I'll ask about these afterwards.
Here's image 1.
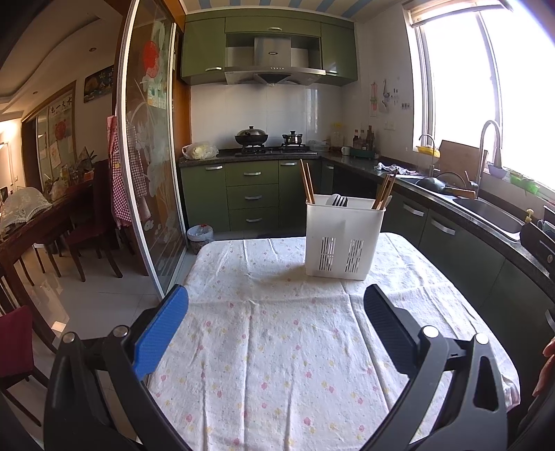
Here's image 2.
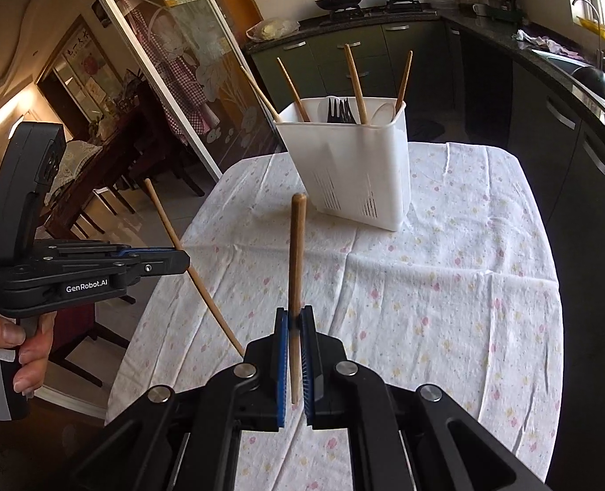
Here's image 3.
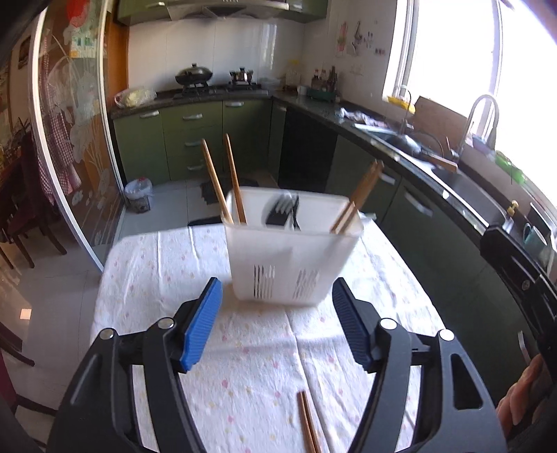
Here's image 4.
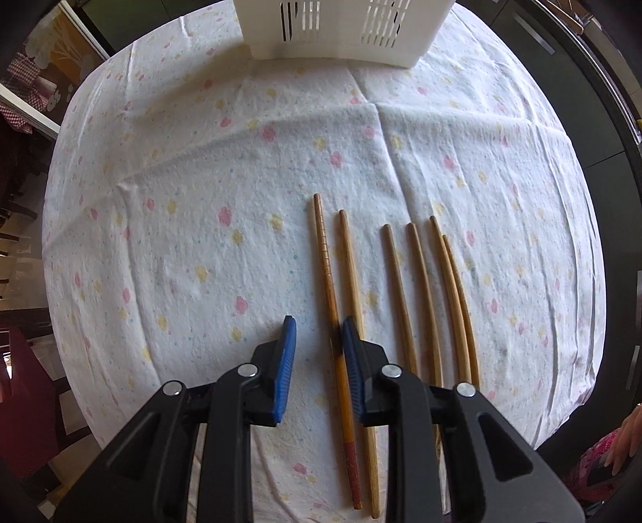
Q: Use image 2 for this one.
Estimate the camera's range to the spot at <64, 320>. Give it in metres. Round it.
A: 1.0m.
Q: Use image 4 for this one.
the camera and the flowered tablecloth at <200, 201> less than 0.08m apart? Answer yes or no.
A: No.
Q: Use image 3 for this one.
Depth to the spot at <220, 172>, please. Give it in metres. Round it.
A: 1.8m.
